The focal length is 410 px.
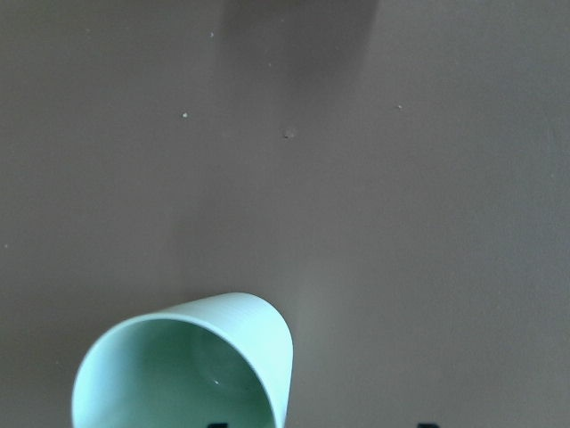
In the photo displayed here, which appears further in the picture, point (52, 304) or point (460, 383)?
point (52, 304)

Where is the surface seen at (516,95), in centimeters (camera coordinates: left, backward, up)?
(-10.8, -19.3, 5.5)

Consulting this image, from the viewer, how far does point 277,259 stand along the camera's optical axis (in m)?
0.22

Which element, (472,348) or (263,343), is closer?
(263,343)

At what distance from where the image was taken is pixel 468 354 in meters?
0.20

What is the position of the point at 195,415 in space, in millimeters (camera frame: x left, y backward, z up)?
(43, -196, -96)

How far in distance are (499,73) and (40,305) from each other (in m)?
0.28

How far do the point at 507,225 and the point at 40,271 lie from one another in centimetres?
25.6

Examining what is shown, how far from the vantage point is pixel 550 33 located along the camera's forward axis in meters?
0.19

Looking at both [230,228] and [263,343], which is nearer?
[263,343]

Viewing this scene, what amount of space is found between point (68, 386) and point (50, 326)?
3.7cm

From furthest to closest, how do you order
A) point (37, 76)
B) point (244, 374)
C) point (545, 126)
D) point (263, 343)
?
1. point (37, 76)
2. point (244, 374)
3. point (545, 126)
4. point (263, 343)

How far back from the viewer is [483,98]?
195mm

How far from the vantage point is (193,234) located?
0.23 m

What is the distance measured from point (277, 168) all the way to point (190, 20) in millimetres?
94

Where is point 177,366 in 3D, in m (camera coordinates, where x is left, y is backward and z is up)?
(0.054, -0.205, -0.077)

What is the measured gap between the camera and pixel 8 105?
0.24 m

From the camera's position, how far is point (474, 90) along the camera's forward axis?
196 millimetres

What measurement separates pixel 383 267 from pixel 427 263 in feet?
0.07

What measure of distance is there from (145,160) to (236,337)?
0.13 meters

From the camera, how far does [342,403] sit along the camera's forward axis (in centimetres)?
21.1

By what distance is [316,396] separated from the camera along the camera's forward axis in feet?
0.70

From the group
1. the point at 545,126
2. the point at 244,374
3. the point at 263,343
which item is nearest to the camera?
the point at 263,343
